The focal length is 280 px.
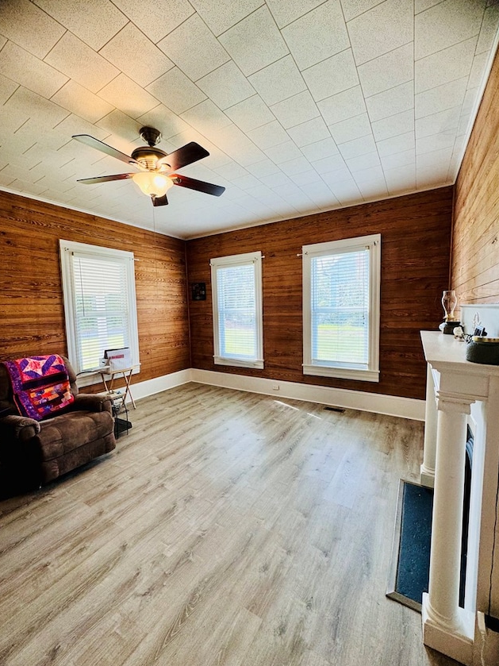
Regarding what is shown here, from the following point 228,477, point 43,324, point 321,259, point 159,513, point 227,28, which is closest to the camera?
point 227,28

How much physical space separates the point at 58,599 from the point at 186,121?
3.07 metres

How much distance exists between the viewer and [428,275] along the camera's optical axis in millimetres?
3461

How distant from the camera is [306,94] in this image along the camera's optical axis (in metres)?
1.82

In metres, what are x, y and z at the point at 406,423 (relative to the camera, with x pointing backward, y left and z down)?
(-3.54, -1.98, 1.13)

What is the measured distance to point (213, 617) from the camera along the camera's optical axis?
139 centimetres

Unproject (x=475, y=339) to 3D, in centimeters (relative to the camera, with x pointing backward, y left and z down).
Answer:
(-112, -90, 2)

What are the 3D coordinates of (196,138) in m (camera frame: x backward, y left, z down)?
(-2.27, 0.43, -1.59)

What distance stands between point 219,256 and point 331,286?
7.07ft

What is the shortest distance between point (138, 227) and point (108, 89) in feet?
9.97

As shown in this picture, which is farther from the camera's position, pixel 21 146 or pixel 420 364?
pixel 420 364

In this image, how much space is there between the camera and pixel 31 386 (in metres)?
2.89

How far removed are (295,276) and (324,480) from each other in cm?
291

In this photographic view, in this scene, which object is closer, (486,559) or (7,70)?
(486,559)

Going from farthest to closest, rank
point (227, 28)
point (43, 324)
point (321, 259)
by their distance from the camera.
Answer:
point (321, 259), point (43, 324), point (227, 28)

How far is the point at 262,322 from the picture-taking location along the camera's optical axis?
480 centimetres

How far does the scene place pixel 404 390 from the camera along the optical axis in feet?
12.2

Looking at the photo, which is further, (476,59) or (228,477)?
(228,477)

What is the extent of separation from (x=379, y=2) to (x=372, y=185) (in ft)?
7.13

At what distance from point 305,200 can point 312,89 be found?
196cm

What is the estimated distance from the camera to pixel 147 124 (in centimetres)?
208

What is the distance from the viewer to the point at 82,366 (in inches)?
154

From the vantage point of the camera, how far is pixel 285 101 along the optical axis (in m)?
1.87
